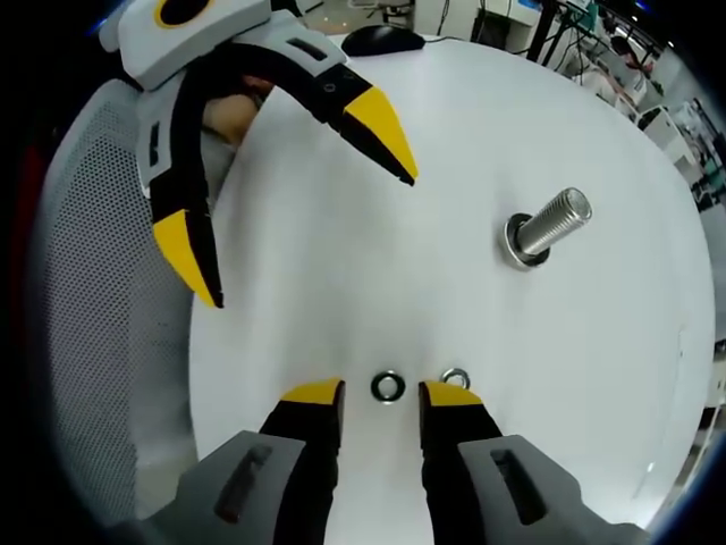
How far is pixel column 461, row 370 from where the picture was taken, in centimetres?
~12.2 centimetres.

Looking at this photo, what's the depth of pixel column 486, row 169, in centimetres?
~15.0 centimetres.

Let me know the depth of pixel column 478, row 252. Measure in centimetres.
~13.7 centimetres.

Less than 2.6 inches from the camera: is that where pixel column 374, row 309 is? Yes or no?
No.

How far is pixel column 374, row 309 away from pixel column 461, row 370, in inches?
~2.4 inches.

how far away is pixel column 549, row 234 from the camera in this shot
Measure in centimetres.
~9.3 centimetres.

